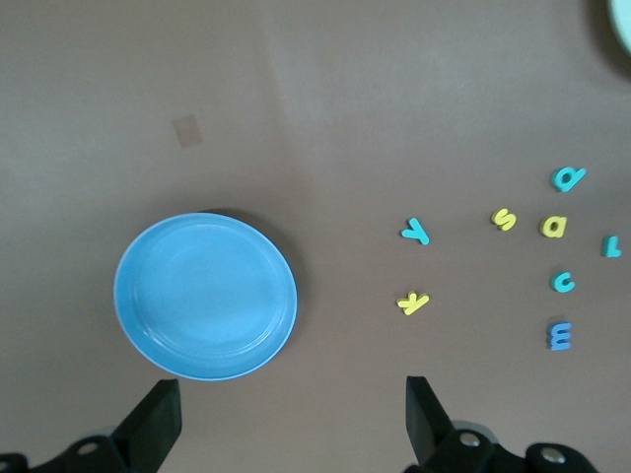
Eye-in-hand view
Prompt: In gripper-forward terms, how far away is the blue plate at <207, 298> from the tips in millimetres?
Response: about 271mm

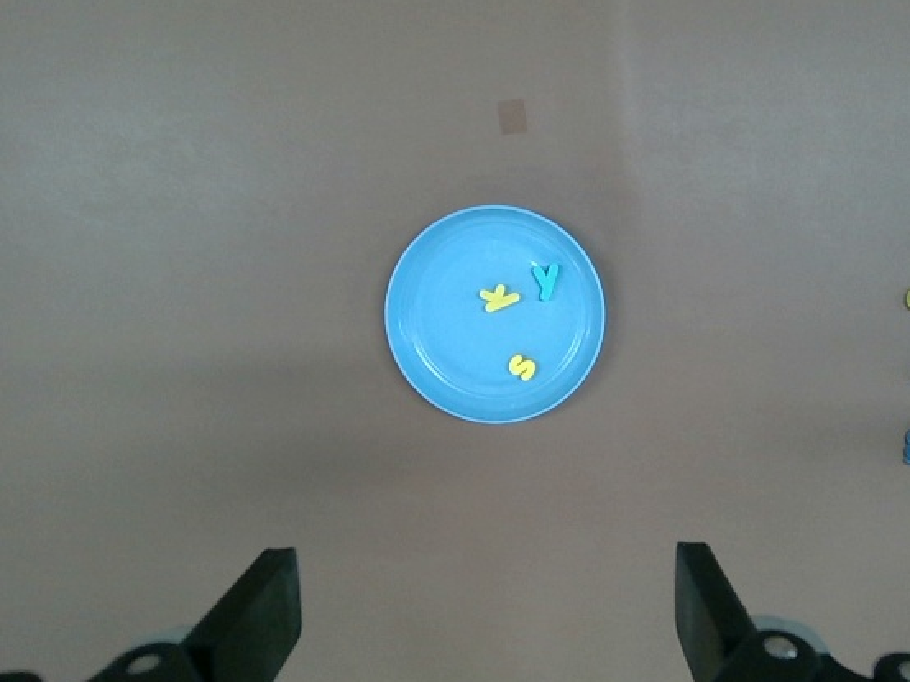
Prompt: In gripper-forward terms, how far away is the blue plate at <454, 349> from the tips in millimetres?
Response: about 433mm

